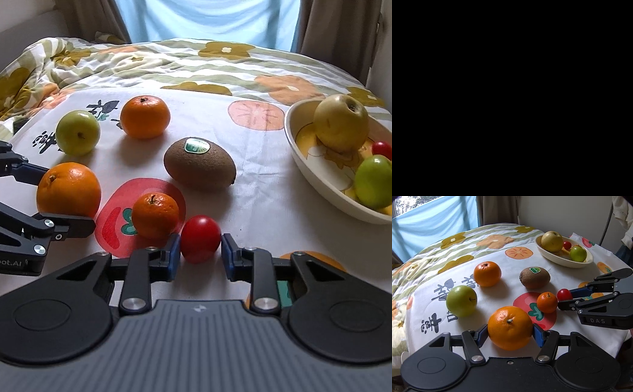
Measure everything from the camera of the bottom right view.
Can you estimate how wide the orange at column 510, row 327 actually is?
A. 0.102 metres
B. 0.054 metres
B
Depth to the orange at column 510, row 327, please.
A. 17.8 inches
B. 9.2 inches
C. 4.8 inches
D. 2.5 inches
C
